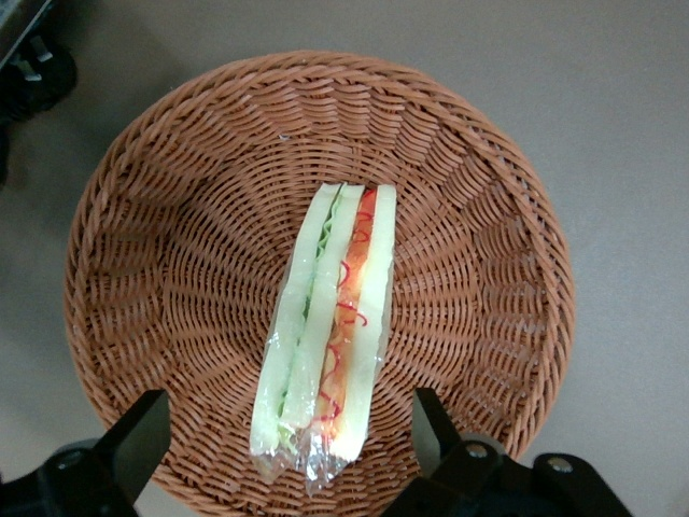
- Give me the range from the camera to the point at column 496, row 225. (in centimeters) Format: JSON
- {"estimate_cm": 24.1}
- How far back from the lens is the point at column 228, row 170? (in centimeters) Format: JSON
- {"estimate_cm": 26.4}
- At which pixel can you see a sandwich, and how far away, in centimeters? Format: JSON
- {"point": [333, 312], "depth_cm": 19.5}
- Given 10 centimeters, is the basket at column 163, row 214 nearer the camera than that? Format: JSON
- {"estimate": false}
